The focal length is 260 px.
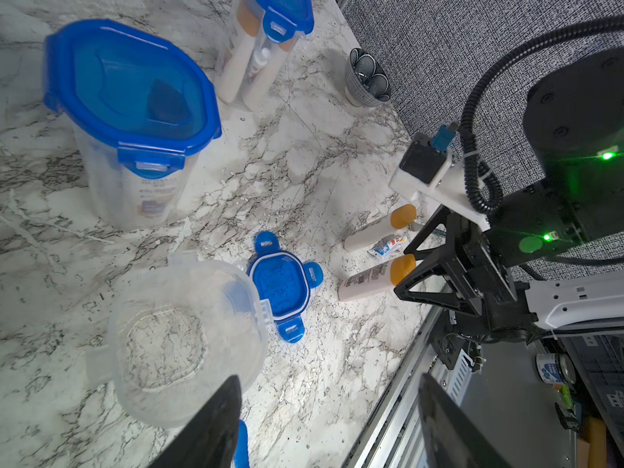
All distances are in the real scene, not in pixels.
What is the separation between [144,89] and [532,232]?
0.282 metres

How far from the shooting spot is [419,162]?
8.05 inches

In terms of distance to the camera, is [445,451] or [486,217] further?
[486,217]

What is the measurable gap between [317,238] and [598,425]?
109.0 cm

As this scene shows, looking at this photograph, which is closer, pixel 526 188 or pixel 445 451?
pixel 445 451

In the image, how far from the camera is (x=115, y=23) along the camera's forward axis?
0.163 meters

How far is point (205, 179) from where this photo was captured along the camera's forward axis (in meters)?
0.315

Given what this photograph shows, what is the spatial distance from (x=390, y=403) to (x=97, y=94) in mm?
431

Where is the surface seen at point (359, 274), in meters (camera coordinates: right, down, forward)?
(0.065, 0.052, 0.348)

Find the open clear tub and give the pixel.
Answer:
(184, 336)

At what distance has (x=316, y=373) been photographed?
1.041ft

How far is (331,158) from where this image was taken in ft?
1.508

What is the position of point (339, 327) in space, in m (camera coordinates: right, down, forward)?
(0.040, 0.121, 0.357)

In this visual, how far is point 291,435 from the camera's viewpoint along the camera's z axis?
0.914ft

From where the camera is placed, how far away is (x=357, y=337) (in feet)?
1.211

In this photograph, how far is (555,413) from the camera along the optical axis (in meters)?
0.638

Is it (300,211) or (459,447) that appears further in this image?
(300,211)

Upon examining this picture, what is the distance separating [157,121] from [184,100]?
0.086 feet
